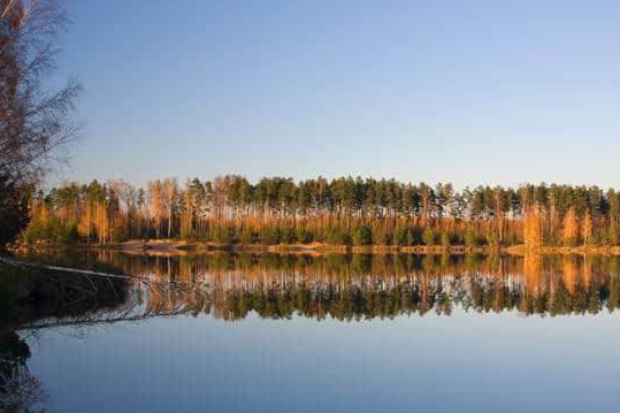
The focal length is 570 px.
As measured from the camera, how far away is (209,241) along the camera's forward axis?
75.9m

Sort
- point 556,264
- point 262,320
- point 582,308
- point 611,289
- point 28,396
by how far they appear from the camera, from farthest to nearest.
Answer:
point 556,264
point 611,289
point 582,308
point 262,320
point 28,396

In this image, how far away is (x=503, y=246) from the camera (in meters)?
79.8

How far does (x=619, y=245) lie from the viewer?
79.4 meters

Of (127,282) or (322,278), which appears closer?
(127,282)

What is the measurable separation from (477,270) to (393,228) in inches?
1506

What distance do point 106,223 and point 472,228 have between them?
163ft

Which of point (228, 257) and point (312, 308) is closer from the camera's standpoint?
point (312, 308)

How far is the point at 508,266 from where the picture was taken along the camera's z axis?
4318 cm

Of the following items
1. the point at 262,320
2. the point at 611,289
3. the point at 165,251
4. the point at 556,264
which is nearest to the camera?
the point at 262,320

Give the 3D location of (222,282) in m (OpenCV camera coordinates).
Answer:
(-3.88, 3.37, 25.39)

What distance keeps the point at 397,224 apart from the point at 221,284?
5185 centimetres

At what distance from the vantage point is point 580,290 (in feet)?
78.4

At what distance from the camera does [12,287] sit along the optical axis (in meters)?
15.1

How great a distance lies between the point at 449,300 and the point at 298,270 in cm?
1488

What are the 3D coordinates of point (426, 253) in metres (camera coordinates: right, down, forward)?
(13.81, 5.61, 68.13)

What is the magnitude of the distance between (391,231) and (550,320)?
192 feet

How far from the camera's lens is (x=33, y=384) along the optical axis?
817 centimetres

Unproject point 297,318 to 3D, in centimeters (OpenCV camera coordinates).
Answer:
(-35, 303, 1553)

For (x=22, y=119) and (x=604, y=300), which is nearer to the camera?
(x=22, y=119)

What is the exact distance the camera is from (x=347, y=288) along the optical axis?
2347 centimetres

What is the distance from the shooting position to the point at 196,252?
66244 millimetres

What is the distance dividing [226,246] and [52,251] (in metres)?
49.8
